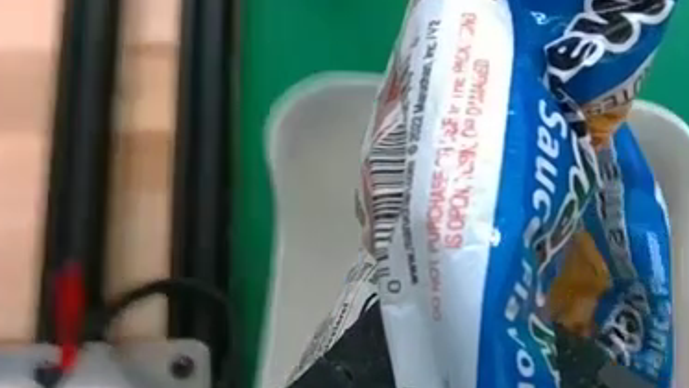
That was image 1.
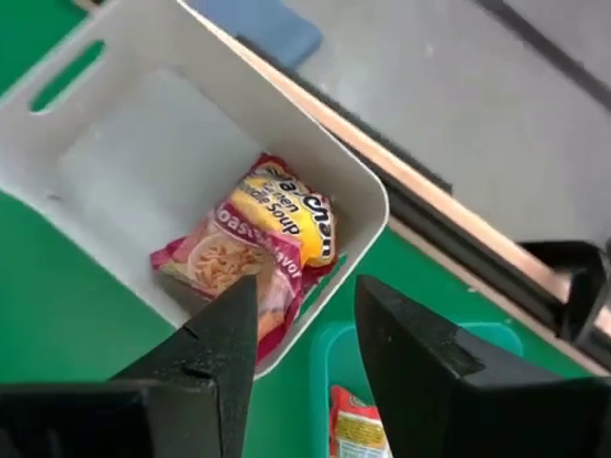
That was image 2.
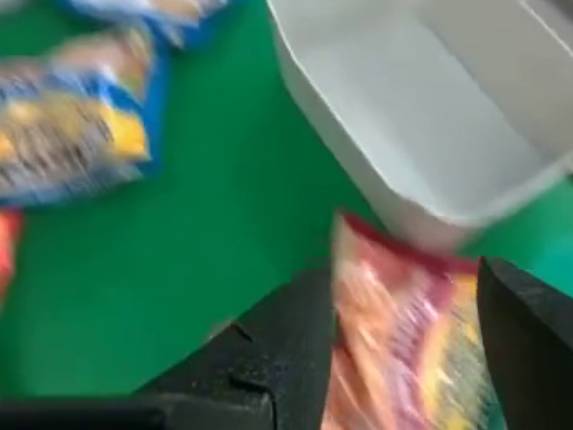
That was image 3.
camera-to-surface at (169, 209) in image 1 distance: 269 millimetres
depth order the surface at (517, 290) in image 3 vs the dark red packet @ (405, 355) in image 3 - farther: The dark red packet @ (405, 355) in image 3
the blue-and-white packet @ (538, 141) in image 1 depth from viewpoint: 73 millimetres
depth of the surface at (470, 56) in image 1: 76 millimetres
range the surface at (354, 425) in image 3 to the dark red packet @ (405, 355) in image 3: 40 millimetres
